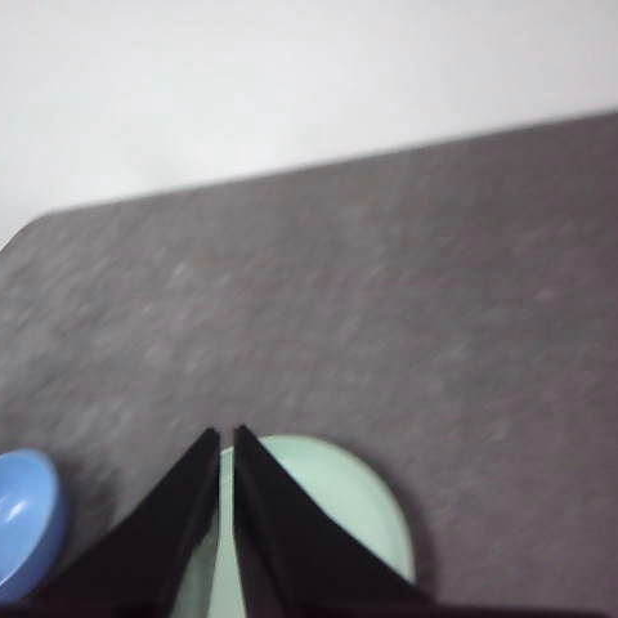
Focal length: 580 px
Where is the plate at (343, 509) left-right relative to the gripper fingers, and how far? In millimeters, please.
Right 83mm.
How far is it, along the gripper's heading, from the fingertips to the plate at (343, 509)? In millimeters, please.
227mm.
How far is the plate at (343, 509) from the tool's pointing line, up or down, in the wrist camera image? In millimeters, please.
Down 209mm.
